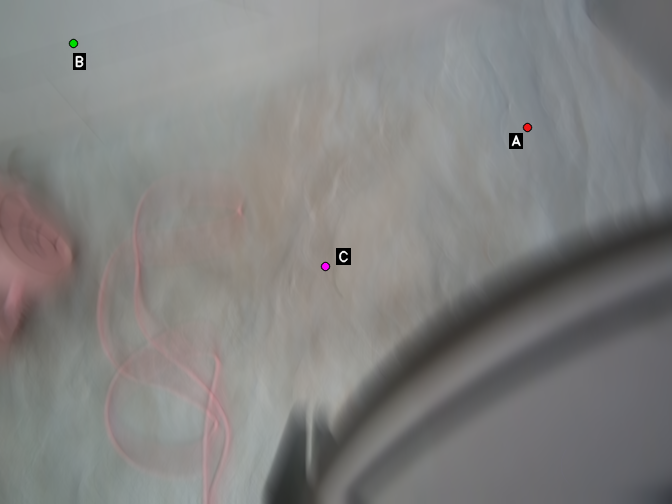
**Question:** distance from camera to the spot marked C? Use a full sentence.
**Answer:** As far as I can tell, the spot marked C is 31.8 centimeters from the camera.

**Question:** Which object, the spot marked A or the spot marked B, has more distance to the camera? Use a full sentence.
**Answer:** Between the spot marked B and the spot marked A, the one that lies farther from the camera is the spot marked A.

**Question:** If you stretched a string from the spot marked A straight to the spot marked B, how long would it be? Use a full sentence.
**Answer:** distance from the spot marked A to the spot marked B is roughly 55.0 centimeters

